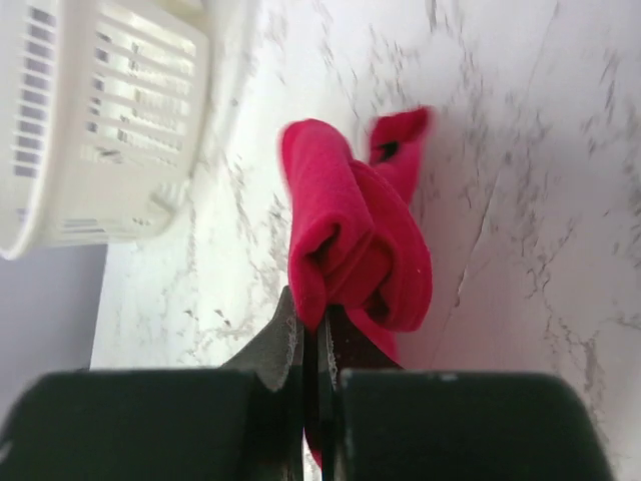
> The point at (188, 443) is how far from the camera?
Approximately 3.0 cm.
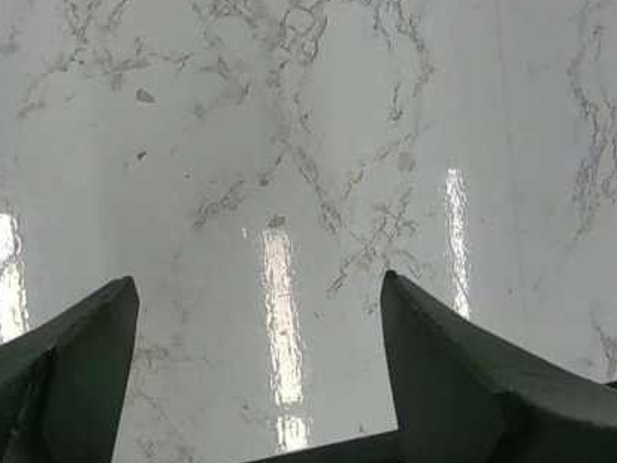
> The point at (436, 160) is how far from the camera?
Approximately 38.3 cm.
